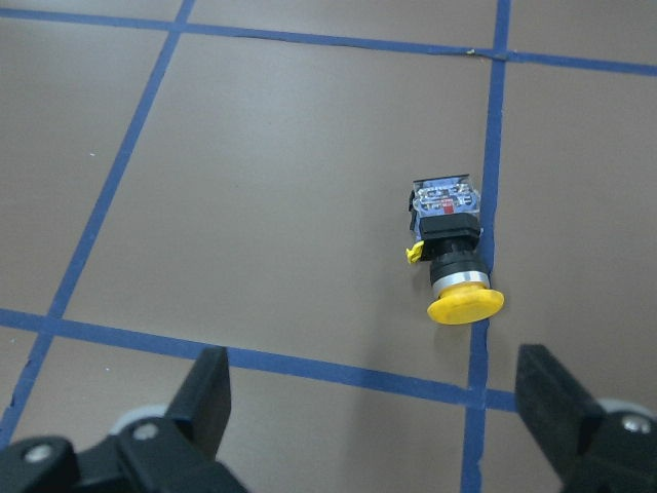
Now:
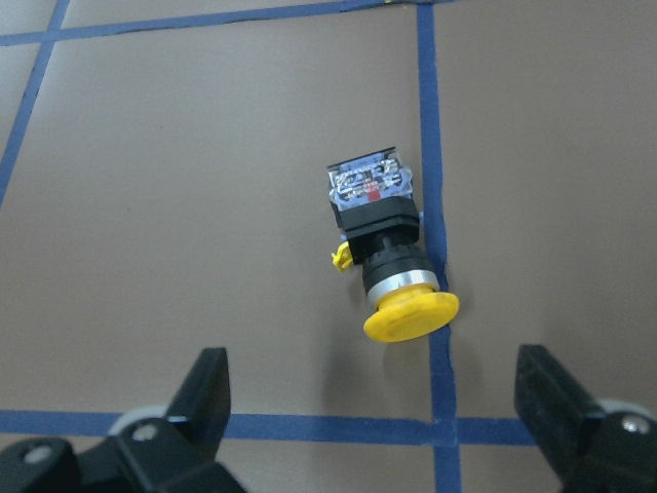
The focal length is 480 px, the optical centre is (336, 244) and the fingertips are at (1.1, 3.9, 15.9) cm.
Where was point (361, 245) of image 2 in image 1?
[431, 246]
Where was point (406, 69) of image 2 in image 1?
[478, 111]
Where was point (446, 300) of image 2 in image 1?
[496, 296]
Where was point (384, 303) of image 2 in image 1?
[446, 293]
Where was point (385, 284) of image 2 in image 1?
[450, 278]
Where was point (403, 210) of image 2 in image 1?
[470, 224]
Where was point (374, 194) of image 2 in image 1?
[449, 208]
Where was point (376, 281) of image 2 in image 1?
[442, 275]
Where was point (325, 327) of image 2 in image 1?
[391, 304]
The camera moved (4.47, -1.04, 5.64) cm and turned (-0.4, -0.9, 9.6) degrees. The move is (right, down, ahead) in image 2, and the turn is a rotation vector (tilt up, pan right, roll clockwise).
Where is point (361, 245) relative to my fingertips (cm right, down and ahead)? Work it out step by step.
Same point in image 1: (431, 246)
Lens distortion: small
With the camera's turn undone = (431, 246) rotated by (0.4, 0.9, -9.6) degrees = (438, 226)
Shift in x = 438 − 361 = 77 px
Pixels from centre = 438 − 336 = 102 px
Depth = (focal length × move right − pixels from centre × move ahead) ÷ shift = (480 × 4.47 − 102 × 5.64) ÷ 77 = (2145.6 − 575.28) ÷ 77 = 1570.32 ÷ 77 = 20.4 cm
Right of the camera = (x − centre x) × depth ÷ focal length = (361 − 336) × 20.4 ÷ 480 = 1.1 cm
Down from the camera = (y − centre y) × depth ÷ focal length = (245 − 244) × 20.4 ÷ 480 = 0.0 cm
Offset = (right, down, depth) − fingertips = (1.1, 0.0, 20.4) − (1.1, 3.9, 15.9) = (0.0, -3.9, 4.5) cm
Is that point where the fingertips would close? no
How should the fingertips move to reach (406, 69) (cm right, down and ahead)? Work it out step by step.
Same point in image 1: (478, 111)
Lens distortion: small
With the camera's turn undone = (478, 111) rotated by (0.4, 0.9, -9.6) degrees = (462, 84)
Shift in x = 462 − 406 = 56 px
Pixels from centre = 462 − 336 = 126 px
Depth = (focal length × move right − pixels from centre × move ahead) ÷ shift = (480 × 4.47 − 126 × 5.64) ÷ 56 = (2145.6 − 710.64) ÷ 56 = 1434.96 ÷ 56 = 25.6 cm
Right of the camera = (x − centre x) × depth ÷ focal length = (406 − 336) × 25.6 ÷ 480 = 3.7 cm
Down from the camera = (y − centre y) × depth ÷ focal length = (69 − 244) × 25.6 ÷ 480 = -9.3 cm
Offset = (right, down, depth) − fingertips = (3.7, -9.3, 25.6) − (1.1, 3.9, 15.9) = (2.6, -13.2, 9.7) cm
Is that point where the fingertips would close? no
